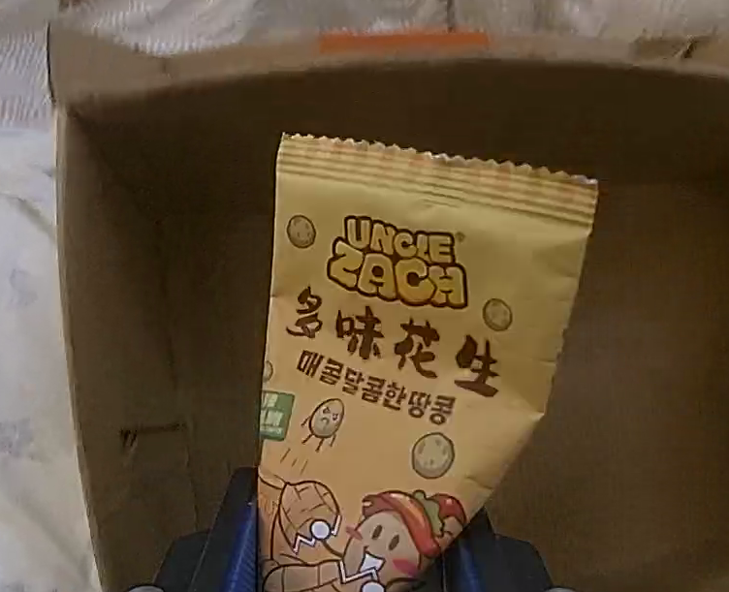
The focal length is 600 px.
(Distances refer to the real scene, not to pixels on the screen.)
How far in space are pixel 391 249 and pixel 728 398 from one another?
0.226 metres

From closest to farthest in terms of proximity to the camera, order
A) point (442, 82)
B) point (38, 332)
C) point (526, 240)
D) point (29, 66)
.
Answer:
point (526, 240) < point (442, 82) < point (38, 332) < point (29, 66)

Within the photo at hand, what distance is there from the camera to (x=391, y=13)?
413mm

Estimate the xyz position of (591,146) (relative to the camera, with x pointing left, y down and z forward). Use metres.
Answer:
(-0.084, -0.056, 0.206)

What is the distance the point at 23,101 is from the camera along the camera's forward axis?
1.275ft

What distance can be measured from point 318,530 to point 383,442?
2.0 cm

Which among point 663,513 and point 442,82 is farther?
point 663,513

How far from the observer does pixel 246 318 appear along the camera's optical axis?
224 millimetres

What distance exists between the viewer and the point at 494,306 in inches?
3.56

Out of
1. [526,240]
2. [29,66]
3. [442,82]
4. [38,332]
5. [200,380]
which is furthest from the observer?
[29,66]

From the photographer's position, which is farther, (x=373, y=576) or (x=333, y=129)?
(x=333, y=129)

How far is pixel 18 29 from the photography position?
435mm

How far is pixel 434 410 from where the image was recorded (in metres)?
0.094

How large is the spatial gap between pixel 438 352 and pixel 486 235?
20mm

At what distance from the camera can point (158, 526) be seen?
0.157 metres

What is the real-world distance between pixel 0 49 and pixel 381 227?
1.701ft

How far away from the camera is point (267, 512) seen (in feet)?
0.331

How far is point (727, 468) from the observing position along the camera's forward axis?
0.756 ft

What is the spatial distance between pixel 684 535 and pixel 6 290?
369 millimetres

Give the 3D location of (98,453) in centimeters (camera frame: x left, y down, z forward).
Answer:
(6.1, 3.5, 12.3)

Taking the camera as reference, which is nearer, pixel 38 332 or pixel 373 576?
pixel 373 576

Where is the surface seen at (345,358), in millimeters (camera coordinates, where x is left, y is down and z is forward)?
(3, 10, 99)
